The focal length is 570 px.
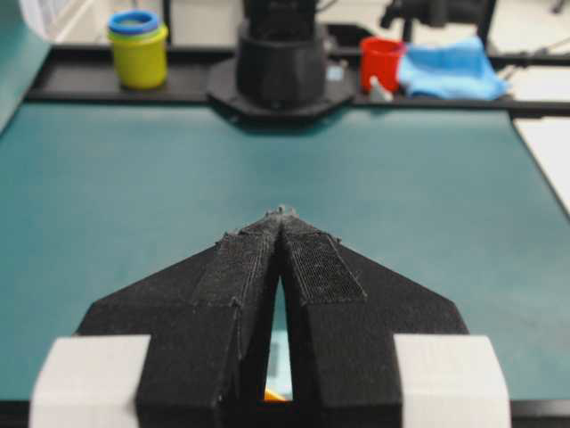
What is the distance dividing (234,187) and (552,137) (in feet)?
1.590

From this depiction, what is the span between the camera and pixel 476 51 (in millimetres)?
853

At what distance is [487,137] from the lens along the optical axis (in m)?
0.750

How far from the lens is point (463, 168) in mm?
686

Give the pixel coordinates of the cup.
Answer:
(273, 394)

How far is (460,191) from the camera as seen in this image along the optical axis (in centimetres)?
64.6

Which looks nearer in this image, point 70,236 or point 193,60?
point 70,236

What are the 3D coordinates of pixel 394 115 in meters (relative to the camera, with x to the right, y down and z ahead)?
(0.167, -0.132, 0.792)

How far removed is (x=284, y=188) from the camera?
2.115 ft

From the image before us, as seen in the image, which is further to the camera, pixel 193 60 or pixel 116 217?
pixel 193 60

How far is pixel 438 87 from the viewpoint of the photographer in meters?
0.827

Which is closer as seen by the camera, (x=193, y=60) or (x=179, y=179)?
(x=179, y=179)

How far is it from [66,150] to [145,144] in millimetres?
96

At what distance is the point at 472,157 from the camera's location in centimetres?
70.9

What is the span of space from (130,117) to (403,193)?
386 millimetres

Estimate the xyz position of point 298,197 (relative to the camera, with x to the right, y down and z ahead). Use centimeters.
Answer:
(2.7, -1.4, 63.1)

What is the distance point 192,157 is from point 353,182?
19.8 centimetres

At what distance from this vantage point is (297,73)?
0.740m
